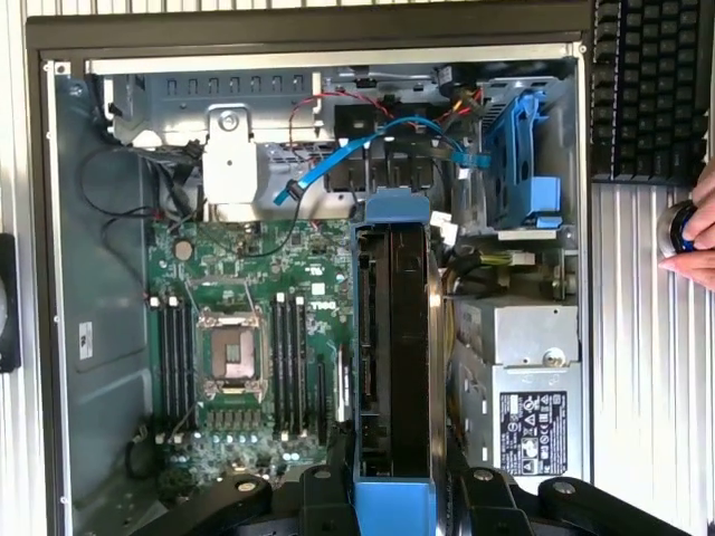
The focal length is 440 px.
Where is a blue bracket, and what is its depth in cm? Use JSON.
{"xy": [527, 198], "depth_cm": 34.5}
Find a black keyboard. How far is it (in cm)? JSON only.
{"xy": [651, 77], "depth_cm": 45.7}
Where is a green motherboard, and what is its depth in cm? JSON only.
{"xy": [251, 323], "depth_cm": 47.7}
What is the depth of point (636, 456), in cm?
50.0
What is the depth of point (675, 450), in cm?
50.0
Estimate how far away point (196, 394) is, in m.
0.481
